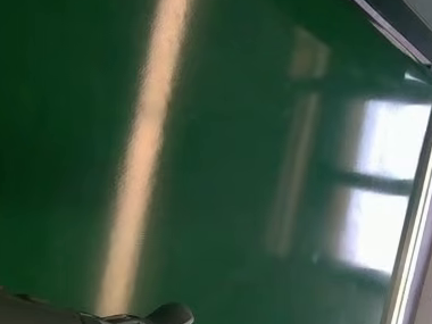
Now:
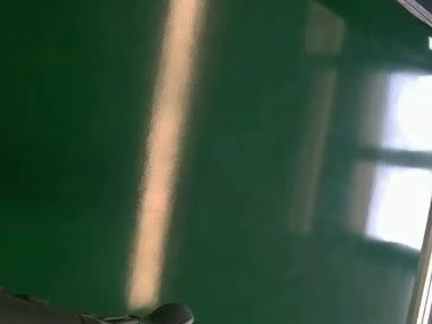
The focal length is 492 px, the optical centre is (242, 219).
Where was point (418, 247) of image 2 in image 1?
[389, 272]
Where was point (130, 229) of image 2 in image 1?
[104, 241]
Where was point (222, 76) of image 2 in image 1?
[204, 94]
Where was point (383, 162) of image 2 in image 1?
[360, 186]
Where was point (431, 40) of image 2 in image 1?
[407, 69]
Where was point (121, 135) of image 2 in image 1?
[100, 147]
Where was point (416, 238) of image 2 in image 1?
[389, 263]
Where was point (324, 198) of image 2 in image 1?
[301, 219]
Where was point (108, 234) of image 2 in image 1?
[82, 246]
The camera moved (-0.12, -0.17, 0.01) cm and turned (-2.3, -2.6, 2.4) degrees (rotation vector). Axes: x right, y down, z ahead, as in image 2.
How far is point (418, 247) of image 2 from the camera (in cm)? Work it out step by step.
Same point in image 1: (389, 272)
Lens distortion: small
With the camera's turn undone = (389, 272) rotated by (2.3, 2.6, -2.4) degrees = (415, 246)
Shift in x = 415 − 418 = -3 px, too small to triangulate
Depth ≈ 65.0 cm
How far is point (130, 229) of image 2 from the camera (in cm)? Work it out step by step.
Same point in image 1: (104, 241)
Lens distortion: small
With the camera's turn undone = (104, 241) rotated by (2.3, 2.6, -2.4) degrees = (129, 226)
Shift in y = 226 − 229 = -3 px, too small to triangulate
Depth ≈ 34.3 cm
